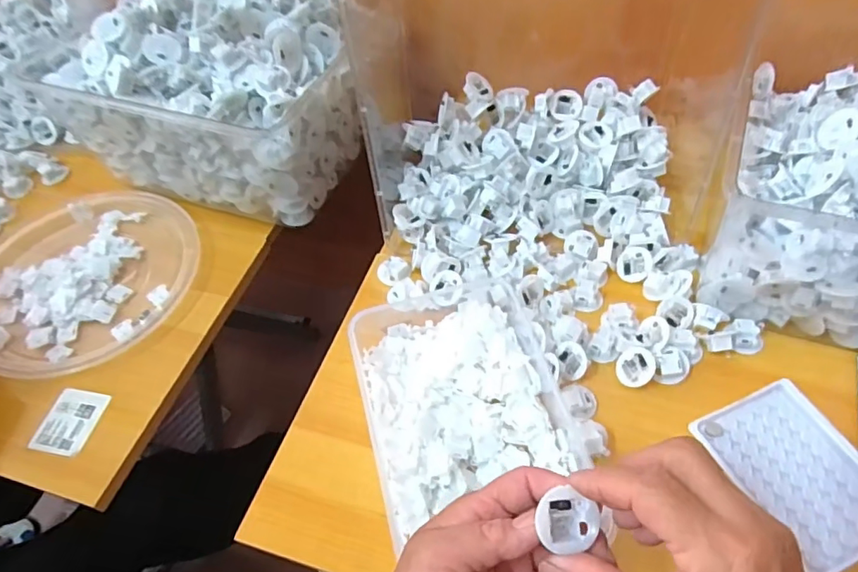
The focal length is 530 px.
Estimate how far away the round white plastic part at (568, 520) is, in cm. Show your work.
Opposite edges: (567, 484), (567, 556)
Physical size ≈ 3.5 cm
Size in the image = 556 - 484 = 72 px
Depth = focal length · physical size / size in the image = 530 · 3.5 / 72 = 25.8 cm
